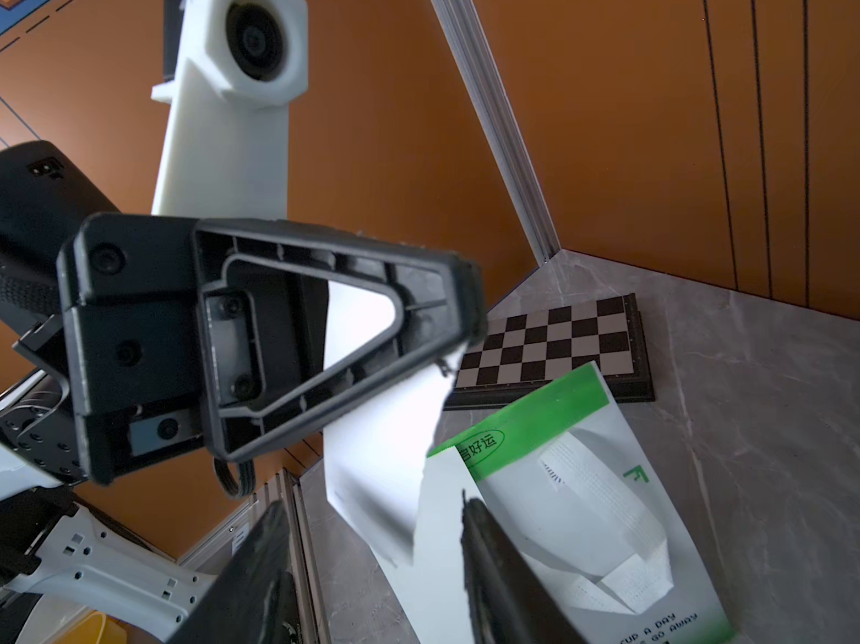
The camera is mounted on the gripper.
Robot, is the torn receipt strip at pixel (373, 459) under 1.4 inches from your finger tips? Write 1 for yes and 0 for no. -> 1
